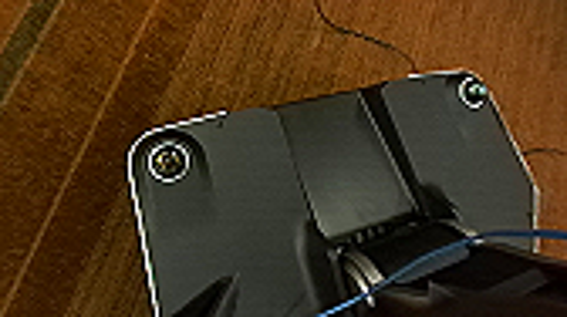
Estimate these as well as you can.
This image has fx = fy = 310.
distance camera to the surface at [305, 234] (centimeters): 42.1
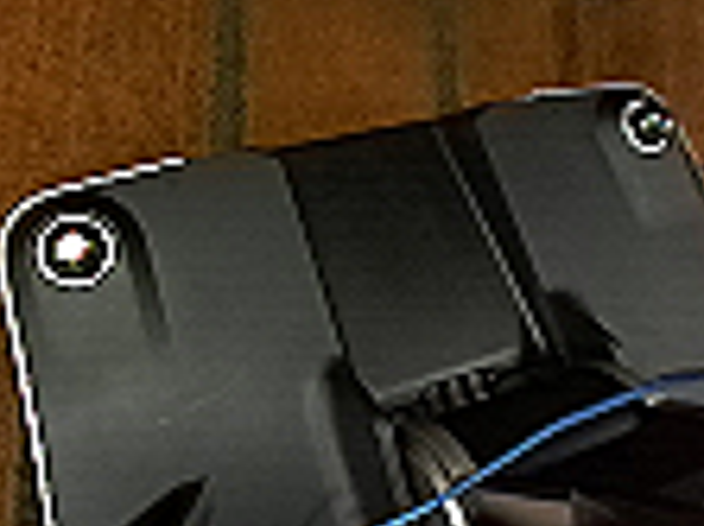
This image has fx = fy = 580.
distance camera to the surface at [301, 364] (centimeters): 42.7
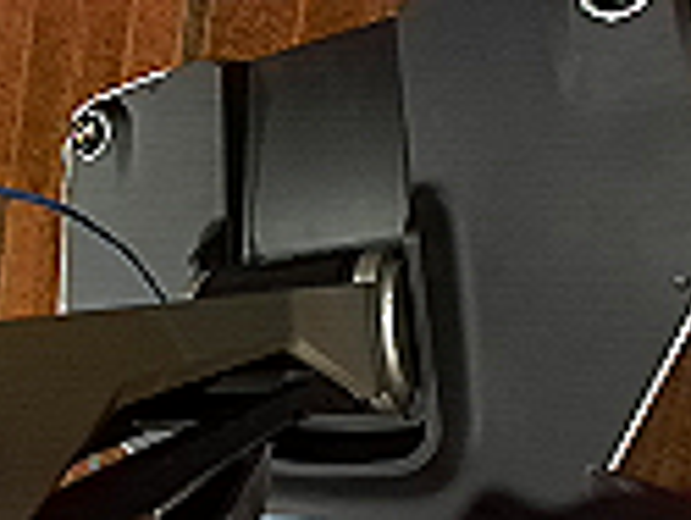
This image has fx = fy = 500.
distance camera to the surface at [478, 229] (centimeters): 38.8
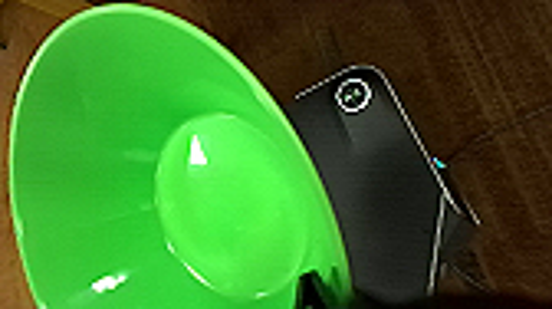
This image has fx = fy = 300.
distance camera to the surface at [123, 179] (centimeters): 18.7
